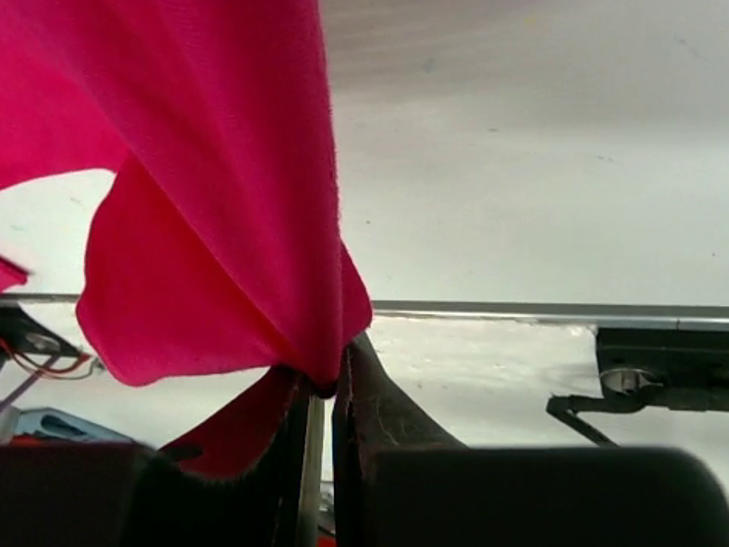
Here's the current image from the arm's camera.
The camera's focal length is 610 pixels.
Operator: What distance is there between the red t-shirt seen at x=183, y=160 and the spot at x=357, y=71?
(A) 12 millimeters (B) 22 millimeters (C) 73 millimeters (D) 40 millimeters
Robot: (C) 73 millimeters
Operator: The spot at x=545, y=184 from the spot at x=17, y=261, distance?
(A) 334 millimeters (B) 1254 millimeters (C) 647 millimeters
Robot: (A) 334 millimeters
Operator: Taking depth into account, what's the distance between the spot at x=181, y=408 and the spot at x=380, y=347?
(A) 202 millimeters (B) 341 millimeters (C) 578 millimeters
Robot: (B) 341 millimeters
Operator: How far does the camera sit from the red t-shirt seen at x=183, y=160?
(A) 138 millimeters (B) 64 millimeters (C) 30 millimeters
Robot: (A) 138 millimeters
